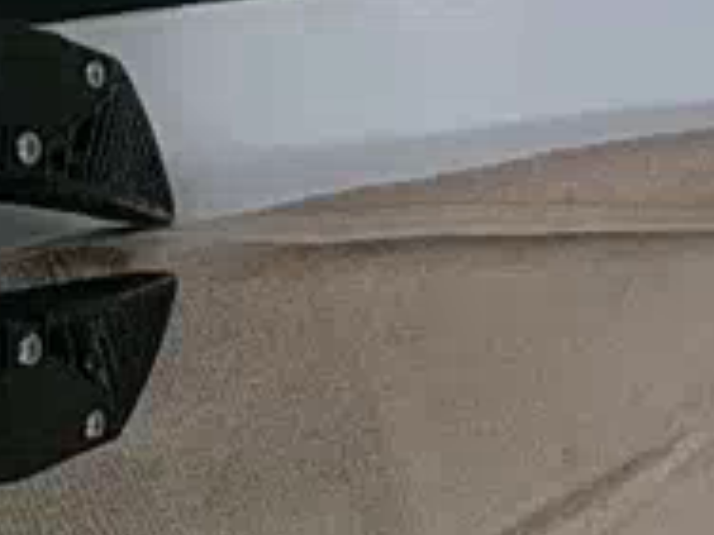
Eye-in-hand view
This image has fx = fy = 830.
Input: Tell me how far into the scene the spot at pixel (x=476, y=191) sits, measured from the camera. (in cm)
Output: 25.6
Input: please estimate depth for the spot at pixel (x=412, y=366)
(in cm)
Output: 25.5
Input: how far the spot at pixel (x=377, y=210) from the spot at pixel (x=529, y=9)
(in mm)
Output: 96
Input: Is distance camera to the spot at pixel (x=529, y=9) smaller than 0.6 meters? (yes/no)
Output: Yes.
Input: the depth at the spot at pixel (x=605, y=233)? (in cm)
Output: 28.8
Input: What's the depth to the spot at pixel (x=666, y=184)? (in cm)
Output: 29.6
